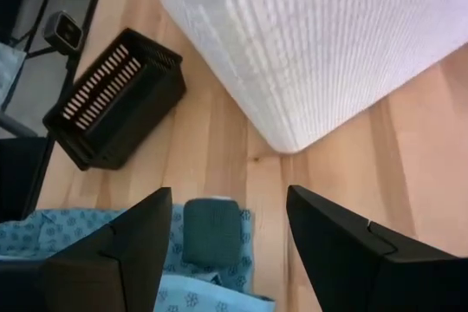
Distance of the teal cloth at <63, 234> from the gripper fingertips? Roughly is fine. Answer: It measures 27cm.
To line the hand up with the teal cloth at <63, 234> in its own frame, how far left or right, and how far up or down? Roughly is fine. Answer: Move the gripper 17cm to the left and 14cm down.
